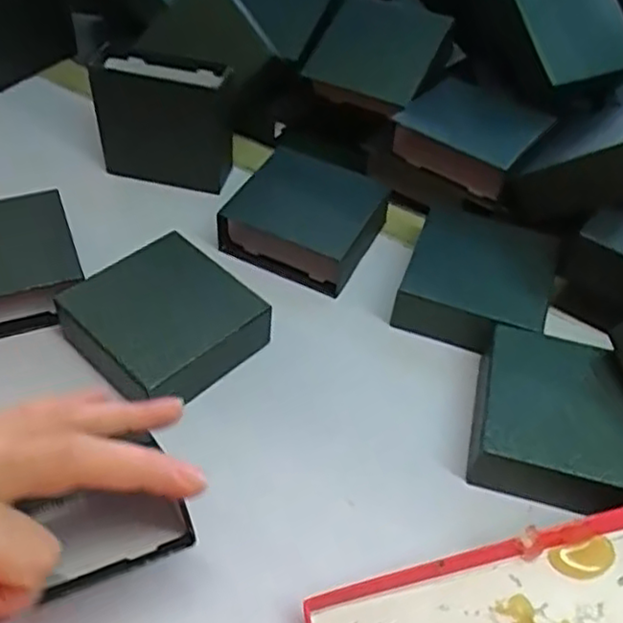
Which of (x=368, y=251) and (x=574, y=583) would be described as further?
(x=368, y=251)

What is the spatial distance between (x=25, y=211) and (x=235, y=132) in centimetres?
18.7

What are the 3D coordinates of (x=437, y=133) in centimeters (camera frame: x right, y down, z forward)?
(9.0, -12.7, 49.1)

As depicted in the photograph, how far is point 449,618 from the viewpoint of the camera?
1.046ft

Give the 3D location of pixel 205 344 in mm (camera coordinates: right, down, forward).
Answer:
(-58, 18, 379)

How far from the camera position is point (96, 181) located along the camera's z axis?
51.1 centimetres

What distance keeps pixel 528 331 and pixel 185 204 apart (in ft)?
0.847

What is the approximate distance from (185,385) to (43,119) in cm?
32.8

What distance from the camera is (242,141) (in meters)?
0.548

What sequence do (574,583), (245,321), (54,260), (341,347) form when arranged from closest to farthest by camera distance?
(574,583)
(245,321)
(341,347)
(54,260)

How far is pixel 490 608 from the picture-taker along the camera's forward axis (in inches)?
12.66

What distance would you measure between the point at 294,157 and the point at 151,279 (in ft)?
0.511

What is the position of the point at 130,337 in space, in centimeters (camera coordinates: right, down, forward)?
(-10.2, 1.5, 38.8)

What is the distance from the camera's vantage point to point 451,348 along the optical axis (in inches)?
17.45

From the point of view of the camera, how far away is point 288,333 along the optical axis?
1.442 feet

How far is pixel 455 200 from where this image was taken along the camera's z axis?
0.505m

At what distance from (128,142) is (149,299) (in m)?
0.196

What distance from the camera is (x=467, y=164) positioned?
1.606 feet

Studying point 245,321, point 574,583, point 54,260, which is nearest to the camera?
point 574,583

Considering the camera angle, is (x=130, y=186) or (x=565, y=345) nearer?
(x=565, y=345)

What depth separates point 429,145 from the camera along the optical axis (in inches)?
19.74

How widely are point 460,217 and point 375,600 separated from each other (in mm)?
275

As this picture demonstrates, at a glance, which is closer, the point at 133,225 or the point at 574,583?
the point at 574,583
